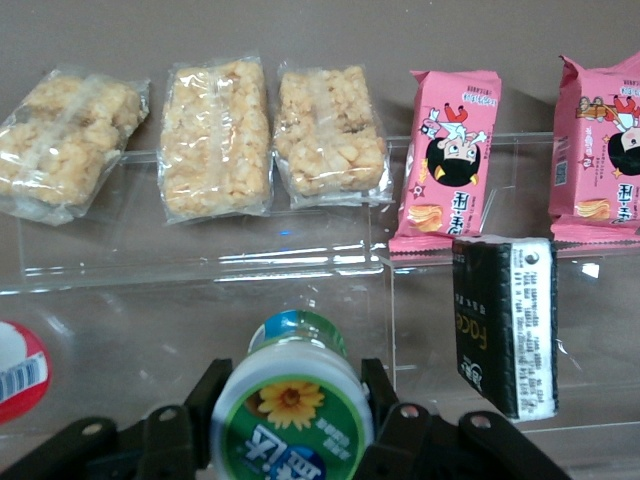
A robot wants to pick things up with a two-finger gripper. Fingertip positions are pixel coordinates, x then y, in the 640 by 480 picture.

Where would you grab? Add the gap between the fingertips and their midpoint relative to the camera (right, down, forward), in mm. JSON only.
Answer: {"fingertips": [[426, 300], [559, 306]], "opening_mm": 66, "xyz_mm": [81, 30, 184]}

